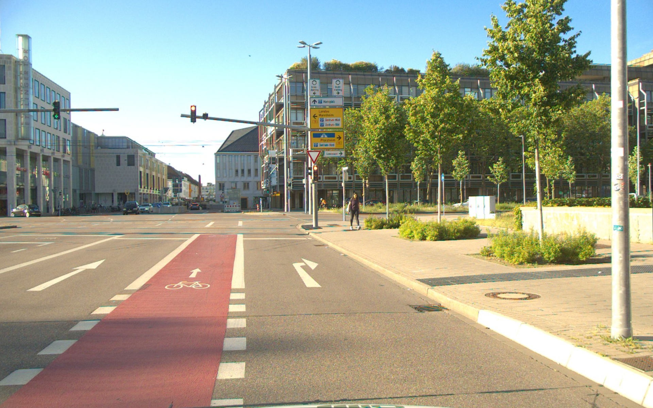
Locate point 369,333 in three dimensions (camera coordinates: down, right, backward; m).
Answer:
(1.51, 0.45, -6.57)

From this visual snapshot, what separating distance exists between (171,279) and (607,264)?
889cm

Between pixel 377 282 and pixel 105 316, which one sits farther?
pixel 377 282

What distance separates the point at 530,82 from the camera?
12.8 m

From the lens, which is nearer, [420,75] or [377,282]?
[377,282]

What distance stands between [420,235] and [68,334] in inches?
547

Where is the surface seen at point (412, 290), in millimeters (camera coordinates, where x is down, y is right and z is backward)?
(1521, 1421, -9754)

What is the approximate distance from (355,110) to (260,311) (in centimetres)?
7075

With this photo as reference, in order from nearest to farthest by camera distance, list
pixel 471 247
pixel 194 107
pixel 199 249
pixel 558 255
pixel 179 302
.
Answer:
pixel 179 302 < pixel 558 255 < pixel 471 247 < pixel 199 249 < pixel 194 107

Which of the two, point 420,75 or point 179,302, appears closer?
point 179,302

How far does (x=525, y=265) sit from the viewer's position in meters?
11.9

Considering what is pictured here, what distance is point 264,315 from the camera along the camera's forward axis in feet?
24.5

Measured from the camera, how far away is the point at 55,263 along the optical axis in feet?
44.2

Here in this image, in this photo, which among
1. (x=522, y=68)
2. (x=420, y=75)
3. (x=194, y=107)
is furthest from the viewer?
(x=194, y=107)

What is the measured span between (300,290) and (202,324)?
295cm

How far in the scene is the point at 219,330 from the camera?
6706 millimetres

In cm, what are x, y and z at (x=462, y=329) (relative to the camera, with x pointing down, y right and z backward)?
(150, 159, -670)

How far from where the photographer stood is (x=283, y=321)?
710 cm

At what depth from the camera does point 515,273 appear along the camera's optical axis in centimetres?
1033

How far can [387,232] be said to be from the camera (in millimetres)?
23323

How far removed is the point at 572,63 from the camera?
12.5 metres

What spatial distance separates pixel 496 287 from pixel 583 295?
4.42 ft

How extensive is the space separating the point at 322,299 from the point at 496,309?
9.61 feet
